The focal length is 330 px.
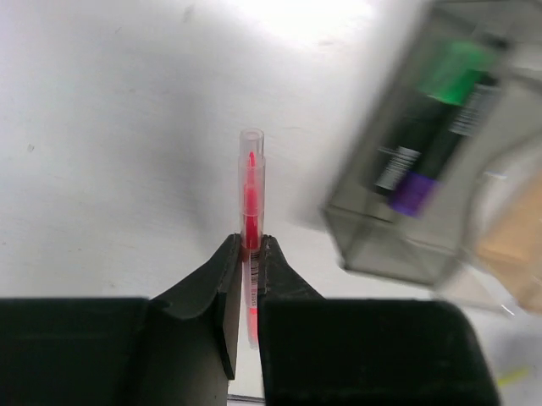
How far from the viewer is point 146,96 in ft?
0.662

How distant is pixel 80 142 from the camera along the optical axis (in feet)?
0.691

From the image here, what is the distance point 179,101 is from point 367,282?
232 mm

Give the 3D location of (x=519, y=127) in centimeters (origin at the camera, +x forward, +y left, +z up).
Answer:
(24.8, -19.2, 6.0)

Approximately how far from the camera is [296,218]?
265 mm

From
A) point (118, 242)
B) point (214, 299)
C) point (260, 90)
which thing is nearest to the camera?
point (214, 299)

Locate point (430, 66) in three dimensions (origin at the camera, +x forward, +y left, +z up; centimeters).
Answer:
(20.8, -10.5, 8.8)

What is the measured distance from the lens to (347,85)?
0.215 metres

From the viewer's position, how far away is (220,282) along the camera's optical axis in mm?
91

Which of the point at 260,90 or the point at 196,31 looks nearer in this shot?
the point at 196,31

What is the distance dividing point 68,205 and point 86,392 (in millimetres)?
238

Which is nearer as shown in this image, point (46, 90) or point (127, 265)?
point (46, 90)

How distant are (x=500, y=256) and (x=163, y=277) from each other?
32.1cm

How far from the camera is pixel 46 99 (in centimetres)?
19.5

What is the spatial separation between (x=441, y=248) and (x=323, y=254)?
0.372 feet

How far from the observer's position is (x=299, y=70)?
20.5 centimetres

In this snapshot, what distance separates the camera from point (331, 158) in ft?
0.789
